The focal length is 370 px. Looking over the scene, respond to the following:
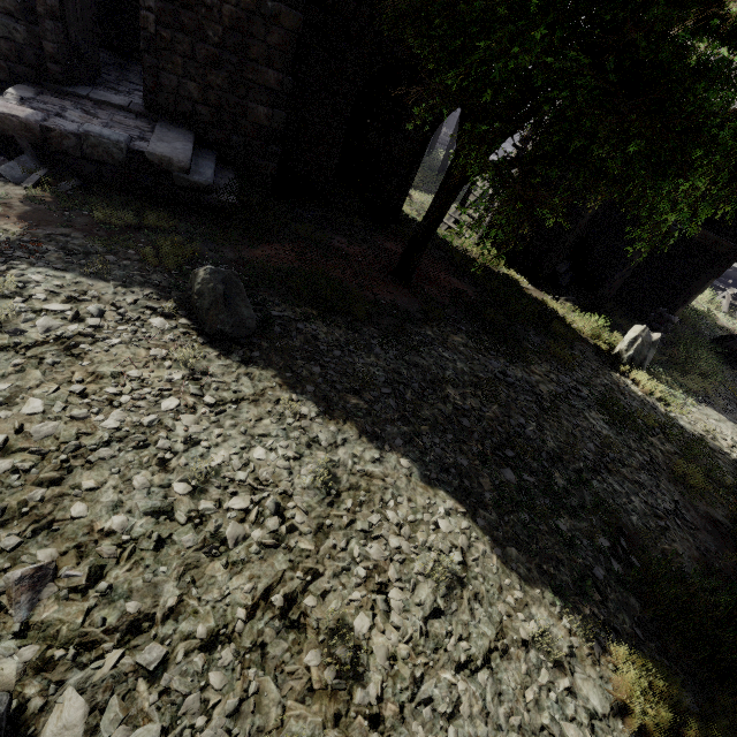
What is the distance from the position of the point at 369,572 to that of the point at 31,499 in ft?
10.1

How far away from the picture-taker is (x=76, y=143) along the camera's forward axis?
293 inches

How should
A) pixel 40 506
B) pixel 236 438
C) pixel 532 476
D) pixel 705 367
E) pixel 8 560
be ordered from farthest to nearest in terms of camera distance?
1. pixel 705 367
2. pixel 532 476
3. pixel 236 438
4. pixel 40 506
5. pixel 8 560

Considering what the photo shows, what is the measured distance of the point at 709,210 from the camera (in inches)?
107

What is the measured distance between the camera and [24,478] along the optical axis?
322 cm

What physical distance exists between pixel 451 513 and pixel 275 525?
7.44 feet

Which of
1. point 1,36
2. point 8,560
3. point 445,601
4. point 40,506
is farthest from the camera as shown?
point 1,36

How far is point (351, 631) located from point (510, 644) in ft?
5.67

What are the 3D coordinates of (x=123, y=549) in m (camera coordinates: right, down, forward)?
(-2.05, 1.52, 3.09)

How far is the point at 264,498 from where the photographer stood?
154 inches

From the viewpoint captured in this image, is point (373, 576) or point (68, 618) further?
point (373, 576)

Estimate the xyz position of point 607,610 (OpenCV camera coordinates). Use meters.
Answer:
(2.94, 2.98, 4.54)

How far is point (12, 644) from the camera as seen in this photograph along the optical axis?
8.04 feet

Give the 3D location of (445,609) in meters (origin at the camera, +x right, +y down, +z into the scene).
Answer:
(0.78, 2.46, 3.75)

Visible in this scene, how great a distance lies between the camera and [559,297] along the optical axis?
45.2 feet

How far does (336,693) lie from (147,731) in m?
1.31

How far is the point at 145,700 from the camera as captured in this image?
8.16ft

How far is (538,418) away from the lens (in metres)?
7.34

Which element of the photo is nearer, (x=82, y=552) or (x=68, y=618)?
(x=68, y=618)

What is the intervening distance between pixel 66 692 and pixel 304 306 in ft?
19.0

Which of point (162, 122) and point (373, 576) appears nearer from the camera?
point (373, 576)

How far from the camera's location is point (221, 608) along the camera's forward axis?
9.96 ft

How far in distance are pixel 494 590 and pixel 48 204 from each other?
9484 millimetres
